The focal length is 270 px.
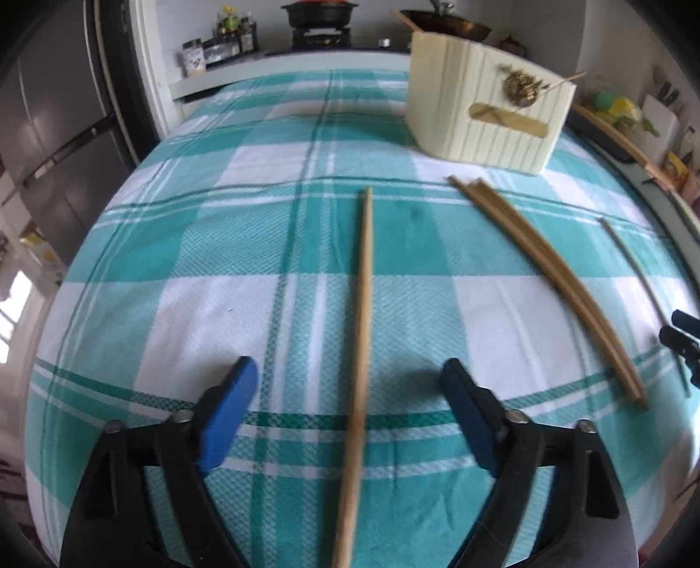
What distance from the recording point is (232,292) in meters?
0.14

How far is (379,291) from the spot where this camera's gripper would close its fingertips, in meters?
0.04

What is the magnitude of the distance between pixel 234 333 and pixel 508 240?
0.19 meters

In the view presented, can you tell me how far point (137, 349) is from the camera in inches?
4.68

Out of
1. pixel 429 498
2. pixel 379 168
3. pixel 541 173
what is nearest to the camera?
pixel 429 498

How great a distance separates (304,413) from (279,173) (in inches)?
7.47

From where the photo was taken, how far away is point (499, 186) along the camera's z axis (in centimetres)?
21.1

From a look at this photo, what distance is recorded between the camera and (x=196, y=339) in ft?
0.41

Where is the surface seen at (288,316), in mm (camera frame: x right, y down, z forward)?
(-30, 14, 134)

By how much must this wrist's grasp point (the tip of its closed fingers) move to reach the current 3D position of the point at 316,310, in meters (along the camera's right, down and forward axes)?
(-0.016, -0.024, 0.006)

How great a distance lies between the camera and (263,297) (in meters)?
0.14

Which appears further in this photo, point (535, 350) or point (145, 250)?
point (145, 250)

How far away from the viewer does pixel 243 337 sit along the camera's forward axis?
12.7cm

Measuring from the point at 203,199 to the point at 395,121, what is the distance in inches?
9.66

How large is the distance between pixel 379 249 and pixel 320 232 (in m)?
0.04

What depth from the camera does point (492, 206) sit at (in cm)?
18.6

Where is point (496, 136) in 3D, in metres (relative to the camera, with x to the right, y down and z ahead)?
(0.143, -0.148, 0.201)

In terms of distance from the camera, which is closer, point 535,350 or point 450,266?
point 535,350

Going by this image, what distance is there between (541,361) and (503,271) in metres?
0.06

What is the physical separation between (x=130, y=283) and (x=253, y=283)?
0.329 feet

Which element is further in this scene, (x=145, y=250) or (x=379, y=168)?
(x=379, y=168)

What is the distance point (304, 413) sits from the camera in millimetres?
107

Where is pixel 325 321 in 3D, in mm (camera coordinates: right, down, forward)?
(-11, 16, 133)

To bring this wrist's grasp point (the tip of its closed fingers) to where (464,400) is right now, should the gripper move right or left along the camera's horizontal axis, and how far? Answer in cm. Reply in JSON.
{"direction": "right", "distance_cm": 4.2}

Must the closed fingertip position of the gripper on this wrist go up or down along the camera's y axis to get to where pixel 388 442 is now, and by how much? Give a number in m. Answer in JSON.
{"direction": "down", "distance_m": 0.030}

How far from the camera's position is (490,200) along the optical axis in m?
0.19

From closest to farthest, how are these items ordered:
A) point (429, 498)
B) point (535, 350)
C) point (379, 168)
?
point (429, 498), point (535, 350), point (379, 168)
